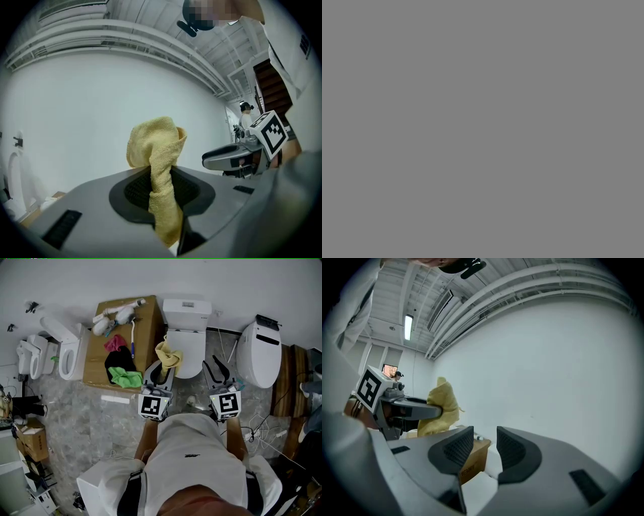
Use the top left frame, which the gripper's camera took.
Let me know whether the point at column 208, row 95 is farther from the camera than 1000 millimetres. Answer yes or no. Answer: Yes
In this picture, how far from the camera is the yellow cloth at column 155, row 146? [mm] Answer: 101
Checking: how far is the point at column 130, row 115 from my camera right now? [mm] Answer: 778
